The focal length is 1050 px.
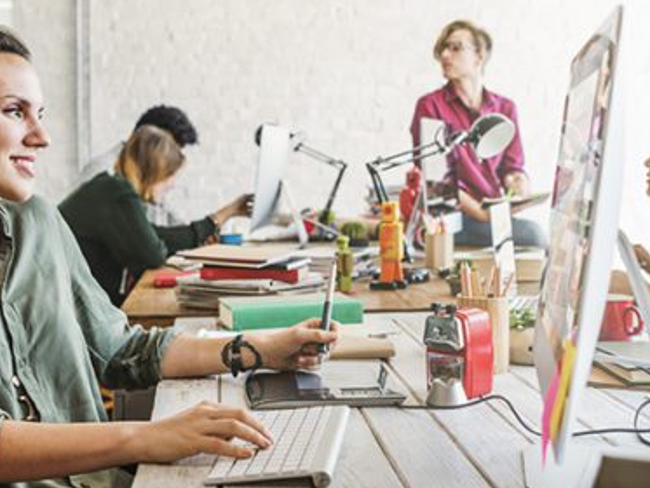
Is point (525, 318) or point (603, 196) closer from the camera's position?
point (603, 196)

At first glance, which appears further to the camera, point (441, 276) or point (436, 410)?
point (441, 276)

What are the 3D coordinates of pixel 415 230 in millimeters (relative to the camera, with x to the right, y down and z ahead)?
(320, -46, 3739)

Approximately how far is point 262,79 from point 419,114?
1.19m

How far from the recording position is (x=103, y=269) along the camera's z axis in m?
3.74

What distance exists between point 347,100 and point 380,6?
607 mm

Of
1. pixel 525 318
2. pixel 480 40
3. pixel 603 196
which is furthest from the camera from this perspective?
pixel 480 40

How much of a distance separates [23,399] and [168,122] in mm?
3070

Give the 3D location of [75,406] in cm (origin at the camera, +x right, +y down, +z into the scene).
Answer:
(-37, 24, 155)

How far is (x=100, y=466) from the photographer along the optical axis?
1.21m

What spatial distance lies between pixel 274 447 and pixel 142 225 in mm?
2449

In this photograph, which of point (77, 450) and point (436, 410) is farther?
point (436, 410)

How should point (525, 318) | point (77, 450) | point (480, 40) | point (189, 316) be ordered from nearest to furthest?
1. point (77, 450)
2. point (525, 318)
3. point (189, 316)
4. point (480, 40)

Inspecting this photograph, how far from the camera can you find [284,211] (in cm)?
560

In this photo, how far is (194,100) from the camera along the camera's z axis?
6327 mm

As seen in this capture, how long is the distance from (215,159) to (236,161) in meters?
0.13

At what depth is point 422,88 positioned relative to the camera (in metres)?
6.46

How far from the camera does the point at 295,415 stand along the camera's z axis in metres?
1.38

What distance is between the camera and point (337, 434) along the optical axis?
4.09 ft

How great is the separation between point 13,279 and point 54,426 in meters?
0.34

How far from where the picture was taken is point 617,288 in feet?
9.32

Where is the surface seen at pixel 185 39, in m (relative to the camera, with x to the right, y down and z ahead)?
(-0.84, -1.23, 6.32)

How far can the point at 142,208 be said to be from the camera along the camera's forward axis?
3633mm
